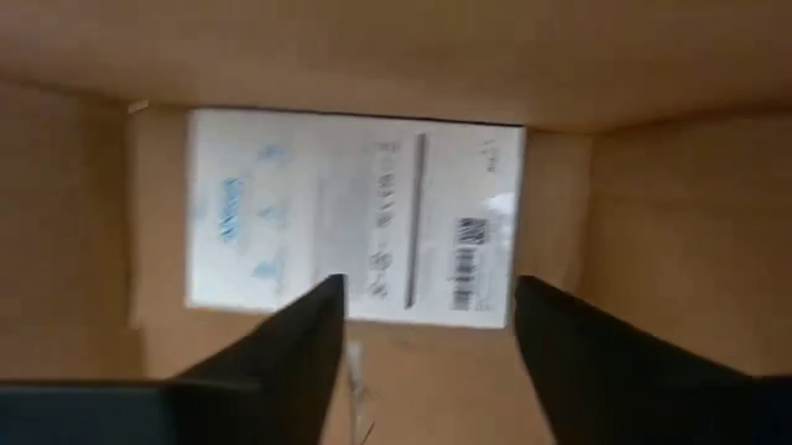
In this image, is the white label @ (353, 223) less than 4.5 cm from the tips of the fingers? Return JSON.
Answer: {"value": false}
